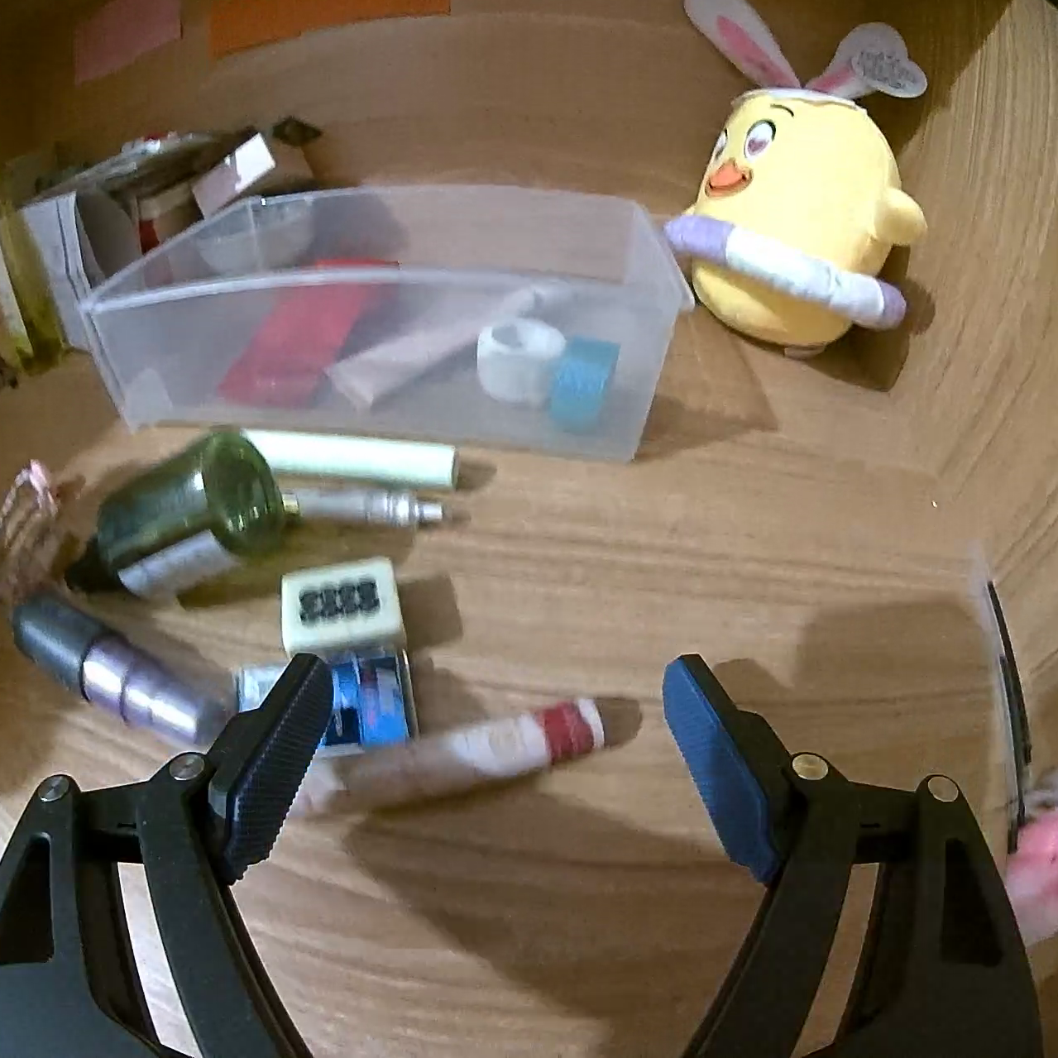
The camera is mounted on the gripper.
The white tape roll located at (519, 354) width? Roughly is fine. about 28 mm
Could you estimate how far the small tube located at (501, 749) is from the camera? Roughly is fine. about 111 mm
